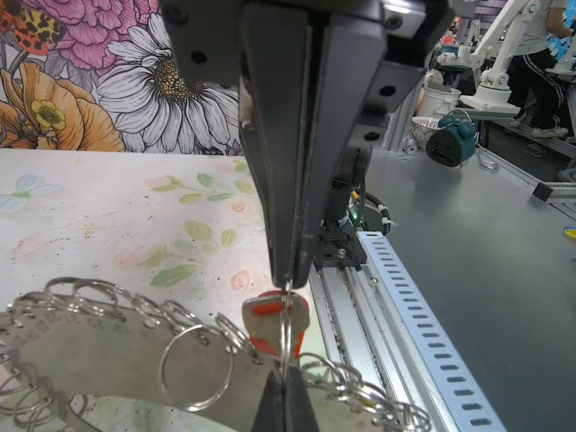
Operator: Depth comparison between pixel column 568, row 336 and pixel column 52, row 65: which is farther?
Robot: pixel column 52, row 65
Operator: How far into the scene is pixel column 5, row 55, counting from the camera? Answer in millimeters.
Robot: 552
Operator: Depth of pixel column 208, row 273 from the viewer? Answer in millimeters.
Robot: 342
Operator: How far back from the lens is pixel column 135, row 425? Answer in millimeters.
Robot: 210
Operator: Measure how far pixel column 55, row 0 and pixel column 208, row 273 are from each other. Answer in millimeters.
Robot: 563
